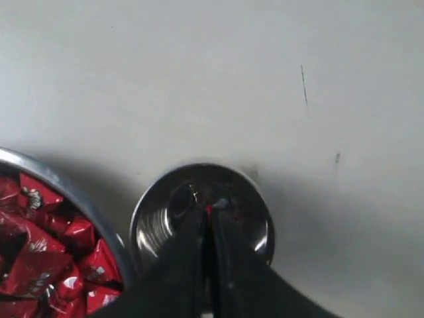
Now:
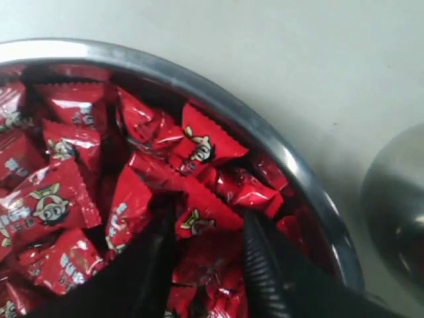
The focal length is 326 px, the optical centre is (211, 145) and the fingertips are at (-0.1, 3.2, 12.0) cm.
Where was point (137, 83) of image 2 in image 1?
out of view
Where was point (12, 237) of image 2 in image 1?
out of view
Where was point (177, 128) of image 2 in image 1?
[17, 188]
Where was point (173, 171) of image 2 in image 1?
[21, 219]
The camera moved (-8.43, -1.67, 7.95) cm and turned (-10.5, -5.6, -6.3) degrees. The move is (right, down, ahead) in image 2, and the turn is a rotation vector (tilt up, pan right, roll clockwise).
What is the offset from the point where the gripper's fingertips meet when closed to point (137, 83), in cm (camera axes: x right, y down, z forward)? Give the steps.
Same point in image 1: out of view, so can't triangulate
Depth ≈ 12.5 cm
Right of the camera = (x − centre x) × depth / focal length = (137 − 211) × 12.5 / 326 = -2.8 cm
Down from the camera = (y − centre y) × depth / focal length = (83 − 145) × 12.5 / 326 = -2.4 cm
Offset = (right, down, depth) − fingertips = (-2.8, -2.4, 12.5) − (-0.1, 3.2, 12.0) = (-2.7, -5.6, 0.5) cm
Would closing now pinch that exact spot? no
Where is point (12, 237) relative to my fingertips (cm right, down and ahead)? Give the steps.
Same point in image 1: out of view, so can't triangulate
Depth ≈ 13.1 cm
Right of the camera = (x − centre x) × depth / focal length = (12 − 211) × 13.1 / 326 = -8.0 cm
Down from the camera = (y − centre y) × depth / focal length = (237 − 145) × 13.1 / 326 = 3.7 cm
Offset = (right, down, depth) − fingertips = (-8.0, 3.7, 13.1) − (-0.1, 3.2, 12.0) = (-7.9, 0.5, 1.1) cm
Would closing now pinch that exact spot? no
